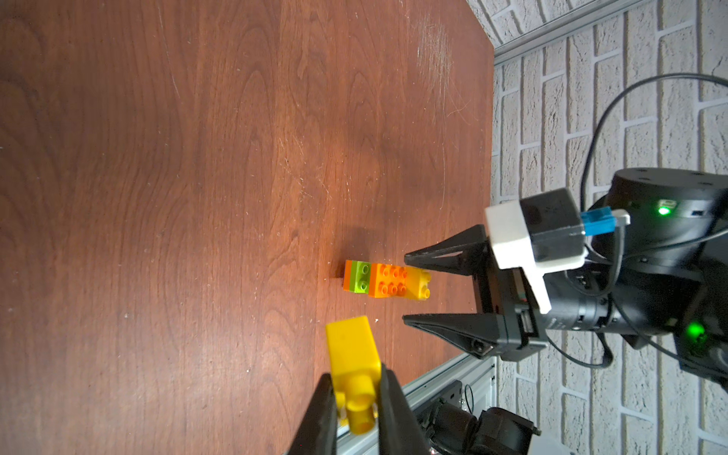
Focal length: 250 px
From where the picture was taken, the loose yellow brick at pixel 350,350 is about 7.8 centimeters away.
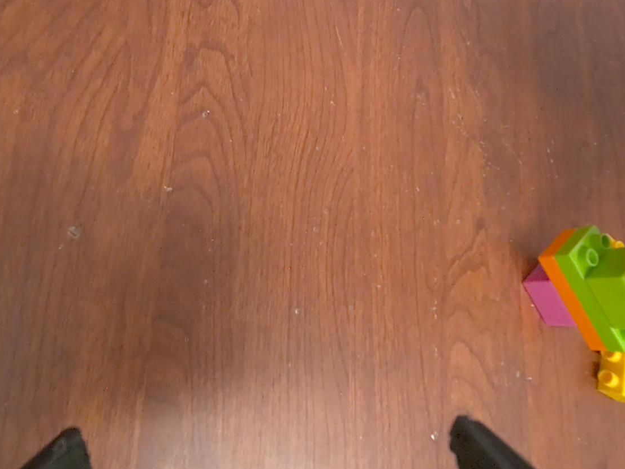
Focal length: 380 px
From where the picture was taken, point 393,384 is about 21.9 centimeters away.
